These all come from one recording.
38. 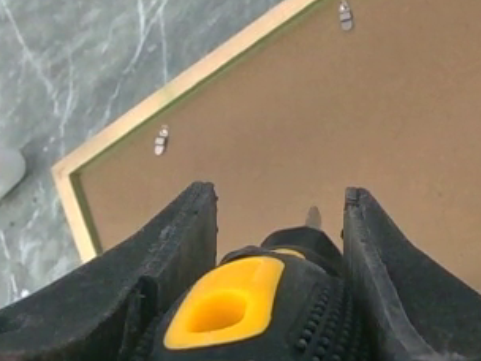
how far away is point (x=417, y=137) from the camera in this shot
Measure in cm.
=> Estimated at 44.3 centimetres.
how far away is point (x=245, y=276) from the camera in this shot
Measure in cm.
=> That's 9.4 centimetres.
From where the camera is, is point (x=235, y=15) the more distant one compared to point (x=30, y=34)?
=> No.
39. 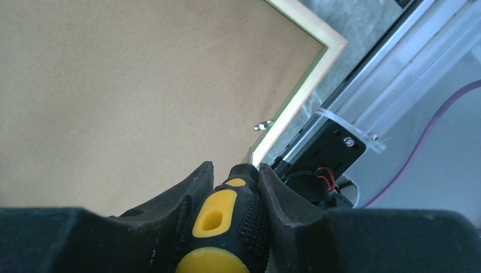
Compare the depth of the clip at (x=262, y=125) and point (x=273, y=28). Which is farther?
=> The clip at (x=262, y=125) is further.
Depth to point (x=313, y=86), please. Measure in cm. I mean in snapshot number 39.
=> Maybe 26.5 centimetres.
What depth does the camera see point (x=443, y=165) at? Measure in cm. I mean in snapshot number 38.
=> Depth: 43.2 centimetres.
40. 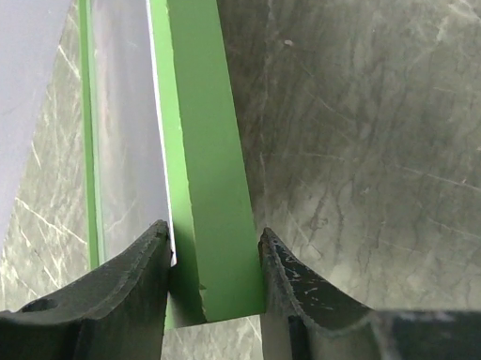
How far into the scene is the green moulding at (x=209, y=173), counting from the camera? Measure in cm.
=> About 12.4 centimetres.
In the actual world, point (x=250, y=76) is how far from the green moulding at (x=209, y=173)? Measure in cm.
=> Around 21.0 centimetres.
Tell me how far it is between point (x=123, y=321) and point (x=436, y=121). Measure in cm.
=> It's about 20.0 centimetres.
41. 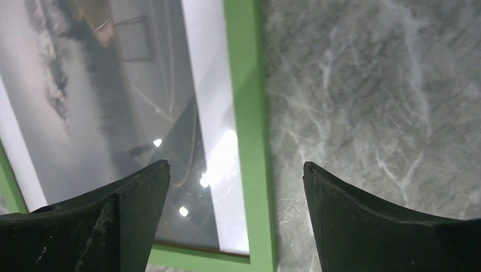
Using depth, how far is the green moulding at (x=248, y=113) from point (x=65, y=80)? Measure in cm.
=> Roughly 18.6 centimetres.
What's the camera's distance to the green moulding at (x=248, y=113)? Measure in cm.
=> About 18.3 centimetres.
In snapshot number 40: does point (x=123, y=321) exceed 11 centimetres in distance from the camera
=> No.
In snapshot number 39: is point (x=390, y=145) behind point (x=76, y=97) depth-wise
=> Yes.
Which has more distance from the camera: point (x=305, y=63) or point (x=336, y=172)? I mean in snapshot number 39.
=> Point (x=336, y=172) is the farther one.
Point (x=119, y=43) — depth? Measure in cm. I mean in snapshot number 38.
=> Around 58.5 centimetres.
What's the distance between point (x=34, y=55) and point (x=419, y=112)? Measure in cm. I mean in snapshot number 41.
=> Looks like 33.3 centimetres.
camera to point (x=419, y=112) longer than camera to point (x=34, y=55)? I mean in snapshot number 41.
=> No.
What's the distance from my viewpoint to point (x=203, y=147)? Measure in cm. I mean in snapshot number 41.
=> It's roughly 21.1 centimetres from the lens.
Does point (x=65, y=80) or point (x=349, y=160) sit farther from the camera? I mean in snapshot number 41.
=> Probably point (x=65, y=80).
